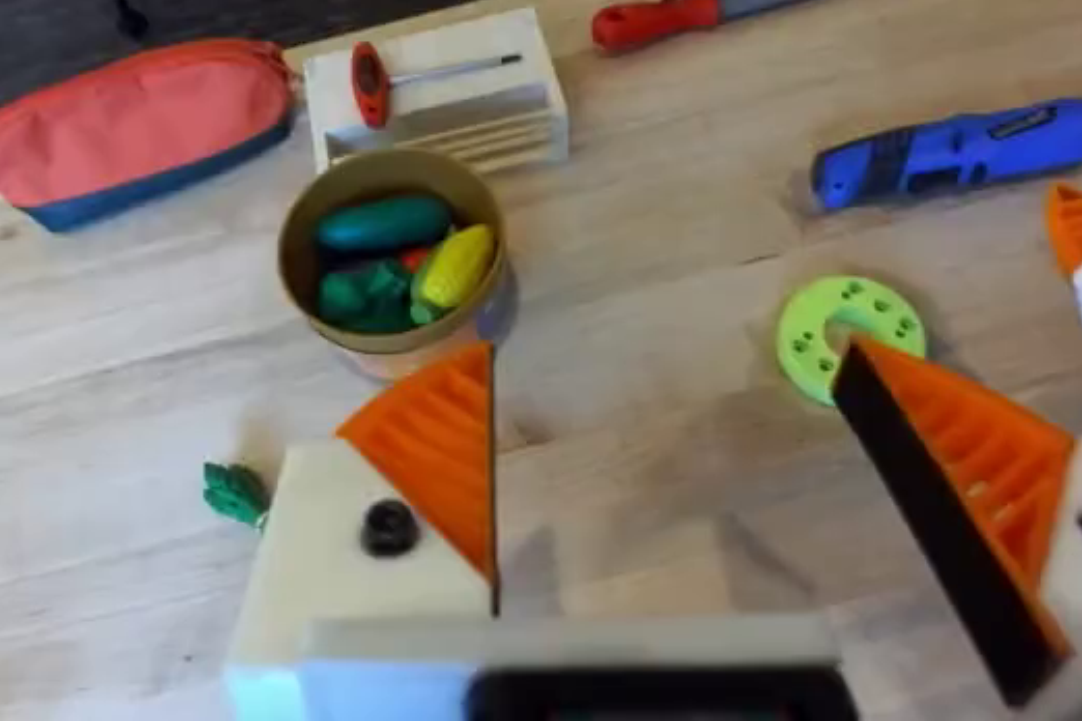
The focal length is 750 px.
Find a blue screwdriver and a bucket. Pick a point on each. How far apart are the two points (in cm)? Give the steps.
Blue screwdriver: at (964, 152), depth ~ 53.6 cm
Bucket: at (384, 172), depth ~ 53.0 cm
Gap across the image ~ 41.2 cm
Depth gap = 53.6 - 53.0 = 0.6 cm
Total distance = sqrt(gap across the image**2 + depth gap**2) = sqrt(41.2**2 + 0.6**2) = 41.2 cm
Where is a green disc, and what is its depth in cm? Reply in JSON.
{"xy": [850, 299], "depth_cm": 52.3}
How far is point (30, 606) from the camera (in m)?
0.491
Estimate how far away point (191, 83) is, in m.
0.608
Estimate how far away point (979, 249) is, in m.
0.545
